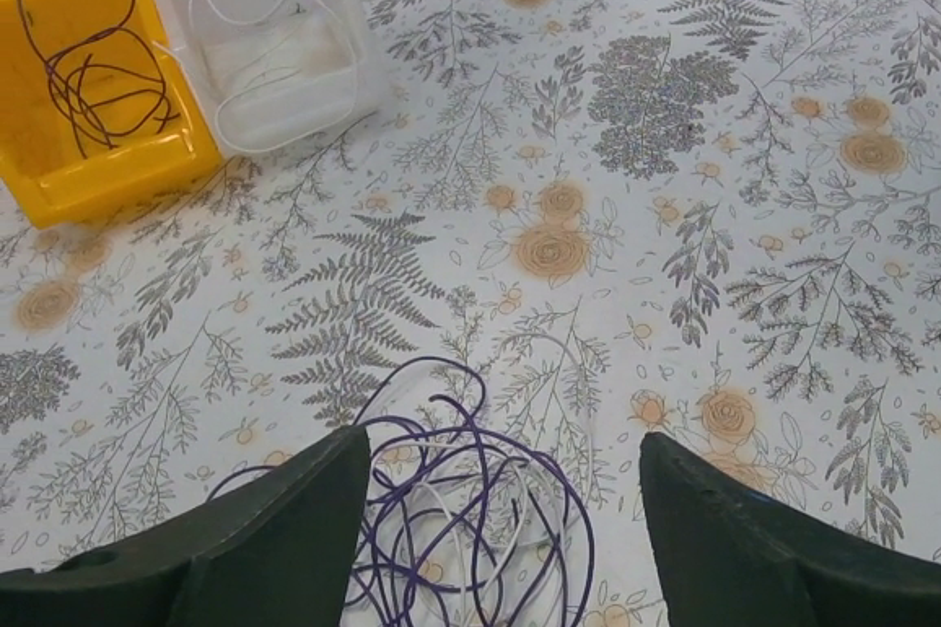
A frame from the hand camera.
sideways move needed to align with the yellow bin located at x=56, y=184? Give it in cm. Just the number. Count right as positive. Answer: -27.8
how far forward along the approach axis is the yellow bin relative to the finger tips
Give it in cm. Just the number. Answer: 25.0
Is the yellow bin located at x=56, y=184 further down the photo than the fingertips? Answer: no
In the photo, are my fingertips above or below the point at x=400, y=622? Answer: above
